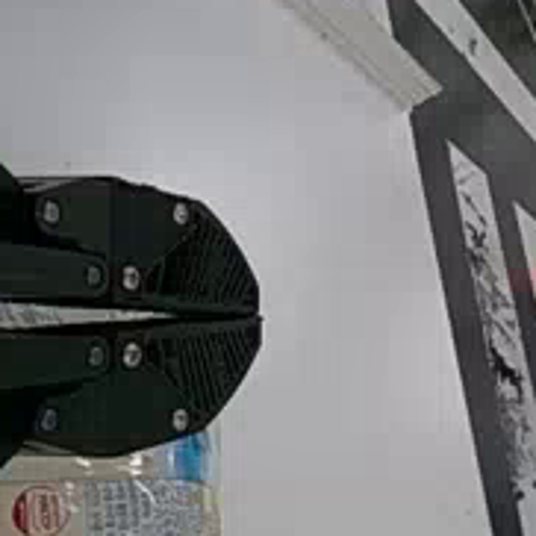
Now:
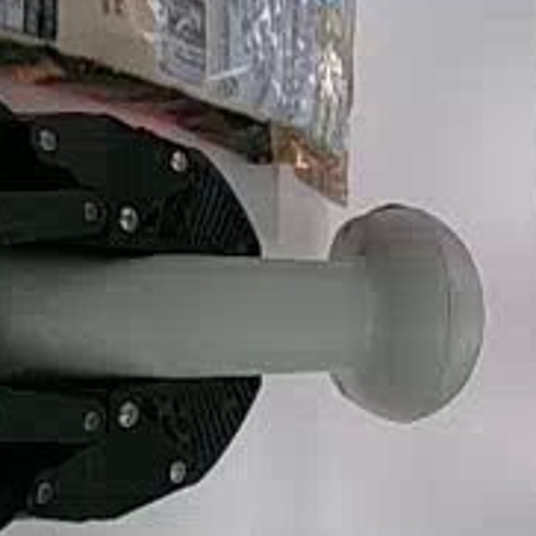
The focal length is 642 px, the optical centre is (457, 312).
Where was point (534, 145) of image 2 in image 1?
[456, 458]
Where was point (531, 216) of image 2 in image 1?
out of view
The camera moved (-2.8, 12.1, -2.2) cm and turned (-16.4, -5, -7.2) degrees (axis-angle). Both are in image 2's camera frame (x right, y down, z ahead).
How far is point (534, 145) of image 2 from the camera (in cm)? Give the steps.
In image 1: (456, 458)
Lens distortion: small
Without the rotation = (456, 458) rotated by (16.4, 5, 7.2) degrees = (505, 275)
Shift in y = 275 - 145 = 130 px
Pixels from centre = 275 - 312 = -37 px
Depth = (focal length * move down - pixels from centre * move ahead) / shift = (642 * 12.1 - (-37) * (-2.2)) / 130 = (7768.2 - 81.4) / 130 = 7686.8 / 130 = 59.1 cm
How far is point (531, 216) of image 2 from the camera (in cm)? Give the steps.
In image 1: out of view, so can't triangulate
Estimated depth ~ 57.2 cm
